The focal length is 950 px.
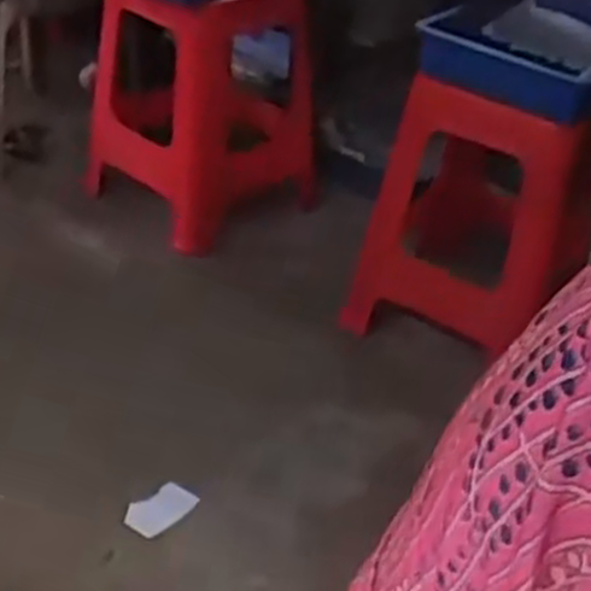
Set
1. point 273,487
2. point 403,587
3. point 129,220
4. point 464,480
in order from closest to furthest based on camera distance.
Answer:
point 464,480 → point 403,587 → point 273,487 → point 129,220

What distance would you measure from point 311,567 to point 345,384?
39.2 centimetres

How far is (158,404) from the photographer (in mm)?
1466

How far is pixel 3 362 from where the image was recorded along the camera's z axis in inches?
57.82

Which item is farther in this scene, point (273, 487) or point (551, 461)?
point (273, 487)

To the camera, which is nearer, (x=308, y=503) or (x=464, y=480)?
(x=464, y=480)

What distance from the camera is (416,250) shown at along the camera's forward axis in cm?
198.4

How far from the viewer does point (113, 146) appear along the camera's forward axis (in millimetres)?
2079

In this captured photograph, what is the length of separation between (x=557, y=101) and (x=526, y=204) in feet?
0.70

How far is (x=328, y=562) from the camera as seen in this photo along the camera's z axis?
1.28m

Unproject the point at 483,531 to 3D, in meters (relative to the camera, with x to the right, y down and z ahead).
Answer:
(0.048, 0.061, 0.242)

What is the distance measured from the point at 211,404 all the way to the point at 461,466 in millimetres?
1245

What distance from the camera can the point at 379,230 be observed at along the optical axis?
1621 mm

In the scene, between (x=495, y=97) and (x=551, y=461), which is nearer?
(x=551, y=461)

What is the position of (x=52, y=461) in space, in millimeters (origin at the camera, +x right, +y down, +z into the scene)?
(-348, 239, 1379)

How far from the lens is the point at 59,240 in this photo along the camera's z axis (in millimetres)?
1932

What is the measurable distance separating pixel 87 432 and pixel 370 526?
17.31 inches

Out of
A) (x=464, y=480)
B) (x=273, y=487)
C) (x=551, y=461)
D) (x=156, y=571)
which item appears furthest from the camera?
(x=273, y=487)

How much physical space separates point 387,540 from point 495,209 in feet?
5.40

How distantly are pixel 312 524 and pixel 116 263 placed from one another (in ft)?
2.71

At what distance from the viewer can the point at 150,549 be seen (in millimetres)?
1276

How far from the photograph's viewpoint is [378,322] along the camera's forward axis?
1817 mm

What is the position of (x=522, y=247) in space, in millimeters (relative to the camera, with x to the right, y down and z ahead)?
(399, -83, 1651)
